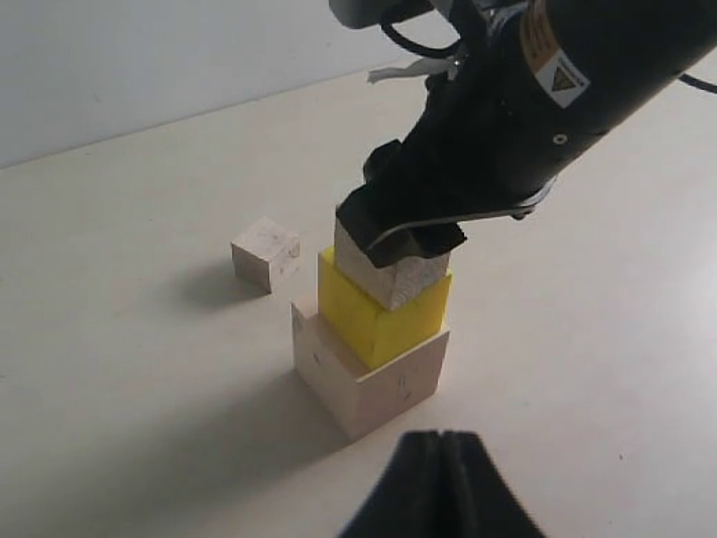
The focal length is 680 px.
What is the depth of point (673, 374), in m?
0.57
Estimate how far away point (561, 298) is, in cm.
60.9
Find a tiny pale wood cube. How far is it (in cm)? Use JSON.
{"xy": [265, 252], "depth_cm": 54.9}
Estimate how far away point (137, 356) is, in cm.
51.5
